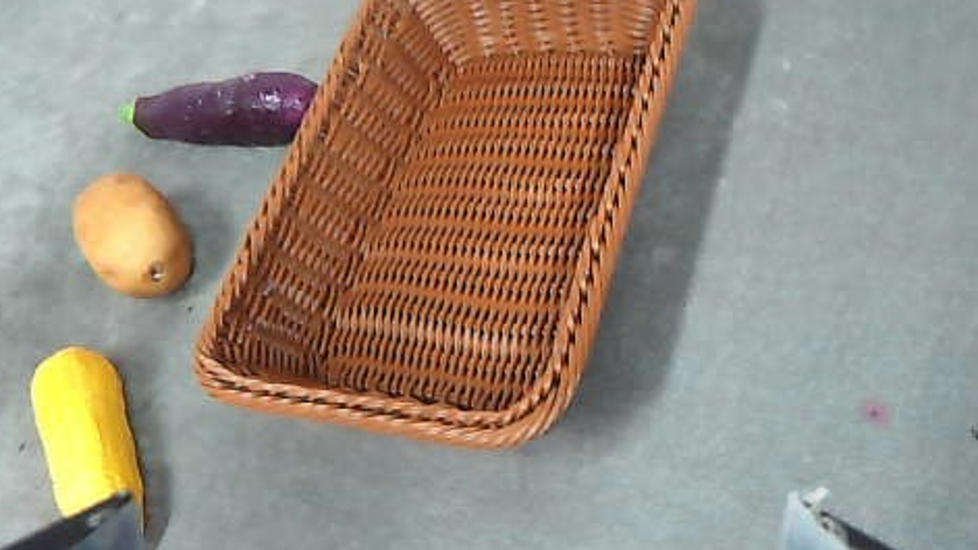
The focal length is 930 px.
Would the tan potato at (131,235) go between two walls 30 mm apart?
No.

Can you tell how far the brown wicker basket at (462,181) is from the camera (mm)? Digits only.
512

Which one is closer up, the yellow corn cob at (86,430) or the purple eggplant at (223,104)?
yellow corn cob

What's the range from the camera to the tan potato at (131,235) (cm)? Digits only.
52.3

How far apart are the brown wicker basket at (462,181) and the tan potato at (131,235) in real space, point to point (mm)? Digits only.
187

